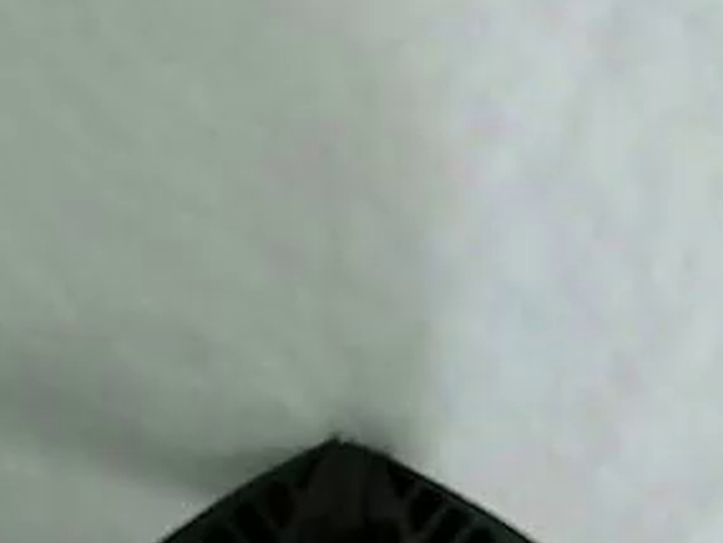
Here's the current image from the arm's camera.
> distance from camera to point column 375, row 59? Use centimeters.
It's about 11.8 centimeters away.
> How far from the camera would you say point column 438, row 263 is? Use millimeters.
That's 131 millimeters.
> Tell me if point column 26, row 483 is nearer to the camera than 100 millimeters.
no
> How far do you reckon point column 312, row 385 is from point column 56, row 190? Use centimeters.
Somewhere around 3.8 centimeters.
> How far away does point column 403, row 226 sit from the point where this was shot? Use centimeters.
I'd say 12.8 centimeters.
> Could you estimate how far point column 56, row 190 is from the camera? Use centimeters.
Close to 12.2 centimeters.
